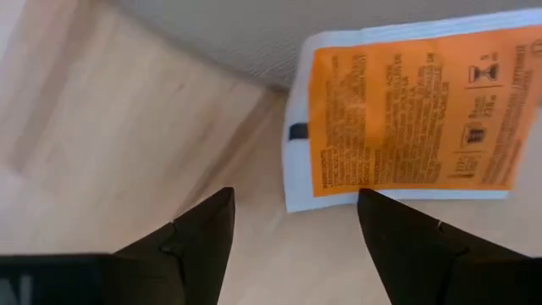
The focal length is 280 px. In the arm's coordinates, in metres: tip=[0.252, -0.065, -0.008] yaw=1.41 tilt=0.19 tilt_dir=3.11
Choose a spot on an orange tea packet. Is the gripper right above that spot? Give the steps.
Orange tea packet: pixel (406, 109)
Spot straight below the gripper: (298, 200)
Offset right in the image ≈ 0.036 m
Offset up in the image ≈ 0.037 m
Image right, in the arm's axes = (cos(yaw), sin(yaw)) = (cos(1.41), sin(1.41)) = (0.160, 0.987)
Image up, in the arm's axes = (-sin(yaw), cos(yaw)) = (-0.987, 0.160)
Move = offset right · image right + offset up · image up = 0.036 · (0.160, 0.987) + 0.037 · (-0.987, 0.160) = (-0.031, 0.041) m
Target = tip + move = (0.252, -0.065) + (-0.031, 0.041) = (0.221, -0.024) m
Length of the move = √((-0.031)² + 0.041²) = 0.051 m
Lined up (within 0.02 m)? 0.051 ≥ 0.02, so no
